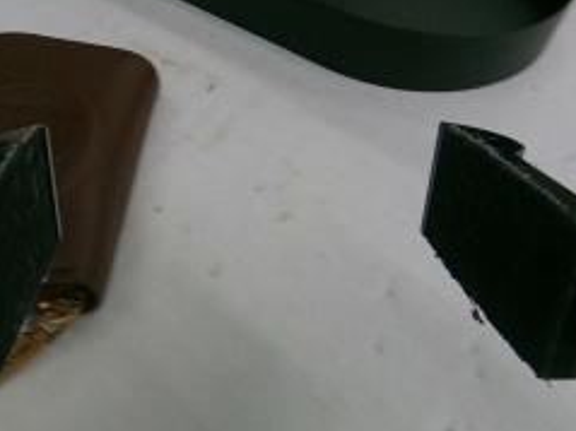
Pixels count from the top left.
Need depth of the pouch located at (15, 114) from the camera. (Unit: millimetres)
160 mm
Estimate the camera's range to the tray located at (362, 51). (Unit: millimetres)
224 mm
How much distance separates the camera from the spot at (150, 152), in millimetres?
195 mm
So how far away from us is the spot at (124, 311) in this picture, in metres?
0.158 m
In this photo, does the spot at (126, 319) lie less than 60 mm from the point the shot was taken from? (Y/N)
N
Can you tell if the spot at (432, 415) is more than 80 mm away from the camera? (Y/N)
Y
